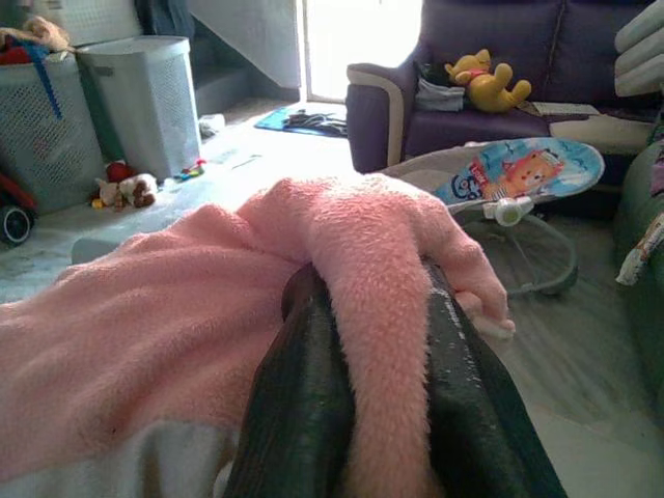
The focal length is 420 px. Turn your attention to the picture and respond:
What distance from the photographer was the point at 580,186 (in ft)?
3.51

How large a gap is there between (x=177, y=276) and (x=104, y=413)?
37 millimetres

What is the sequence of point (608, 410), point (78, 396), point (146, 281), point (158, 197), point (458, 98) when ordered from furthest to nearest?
point (158, 197) > point (458, 98) > point (608, 410) > point (146, 281) > point (78, 396)

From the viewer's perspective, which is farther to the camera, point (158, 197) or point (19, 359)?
point (158, 197)

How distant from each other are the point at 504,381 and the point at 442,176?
53.88 inches

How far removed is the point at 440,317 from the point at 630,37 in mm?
1722

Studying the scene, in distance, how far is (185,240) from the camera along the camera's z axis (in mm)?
123

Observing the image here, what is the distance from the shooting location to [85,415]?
0.08 metres

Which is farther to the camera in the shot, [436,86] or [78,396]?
[436,86]

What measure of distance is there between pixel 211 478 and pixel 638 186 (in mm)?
1266

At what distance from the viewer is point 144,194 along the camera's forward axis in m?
1.66

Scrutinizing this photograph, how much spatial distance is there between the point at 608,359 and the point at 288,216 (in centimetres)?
118.9

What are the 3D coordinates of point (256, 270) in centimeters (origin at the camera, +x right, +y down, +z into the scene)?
(-2.0, 0.6, 11.0)

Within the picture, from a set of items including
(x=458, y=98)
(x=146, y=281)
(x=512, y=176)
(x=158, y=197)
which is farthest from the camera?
(x=158, y=197)

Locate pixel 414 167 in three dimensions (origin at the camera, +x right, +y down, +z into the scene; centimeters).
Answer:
(27.1, -25.9, 138.6)

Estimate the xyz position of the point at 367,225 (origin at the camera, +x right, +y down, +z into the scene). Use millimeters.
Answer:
(6, -3, 72)

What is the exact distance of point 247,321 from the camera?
0.338 ft

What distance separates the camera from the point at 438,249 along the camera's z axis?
0.310 ft

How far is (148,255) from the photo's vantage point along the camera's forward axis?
119 mm

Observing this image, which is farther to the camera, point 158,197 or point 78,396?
point 158,197

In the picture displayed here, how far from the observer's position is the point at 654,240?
0.90m

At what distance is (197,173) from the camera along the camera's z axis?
6.130ft
